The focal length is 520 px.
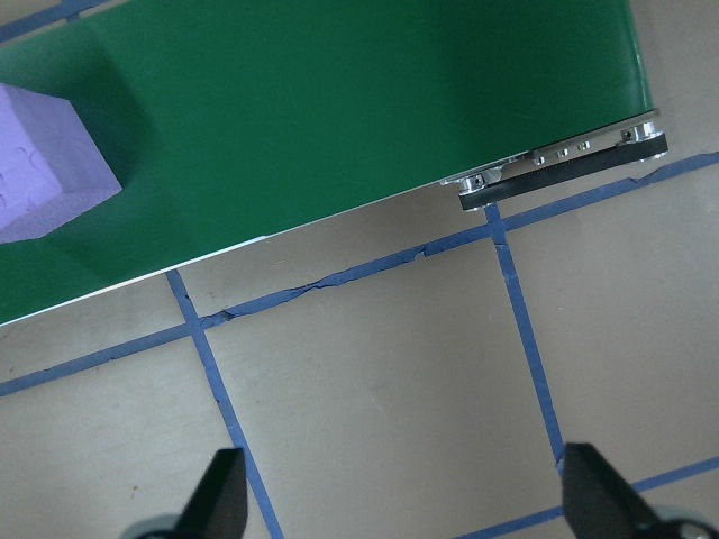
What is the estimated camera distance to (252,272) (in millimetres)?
390

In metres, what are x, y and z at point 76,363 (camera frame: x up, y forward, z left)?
(-0.073, 0.400, 0.221)

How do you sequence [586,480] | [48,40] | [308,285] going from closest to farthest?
[586,480] < [48,40] < [308,285]

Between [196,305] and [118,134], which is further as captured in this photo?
[196,305]

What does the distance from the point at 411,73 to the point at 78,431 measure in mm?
367

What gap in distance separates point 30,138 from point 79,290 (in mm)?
100

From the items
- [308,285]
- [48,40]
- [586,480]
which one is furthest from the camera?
[308,285]

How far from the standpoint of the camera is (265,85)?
0.986 feet

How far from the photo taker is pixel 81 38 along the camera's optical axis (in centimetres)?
29.4

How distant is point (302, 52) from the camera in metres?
0.30

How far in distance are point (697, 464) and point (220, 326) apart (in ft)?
1.30

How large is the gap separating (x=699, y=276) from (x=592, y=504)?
13.34 inches

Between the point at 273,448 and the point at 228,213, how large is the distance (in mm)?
205

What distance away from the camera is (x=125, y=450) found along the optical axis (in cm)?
41.3

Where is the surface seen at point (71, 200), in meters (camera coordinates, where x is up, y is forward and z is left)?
(0.036, 0.274, 0.155)

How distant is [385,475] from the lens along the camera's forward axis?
1.375ft

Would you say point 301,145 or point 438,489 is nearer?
point 301,145

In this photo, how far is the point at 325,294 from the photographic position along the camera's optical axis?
0.39 metres

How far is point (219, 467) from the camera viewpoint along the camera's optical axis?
0.13 metres

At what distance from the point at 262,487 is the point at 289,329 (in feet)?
0.44

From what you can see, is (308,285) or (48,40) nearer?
(48,40)

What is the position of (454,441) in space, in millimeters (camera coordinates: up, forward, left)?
(-138, 415, -72)

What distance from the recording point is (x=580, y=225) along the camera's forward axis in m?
0.39
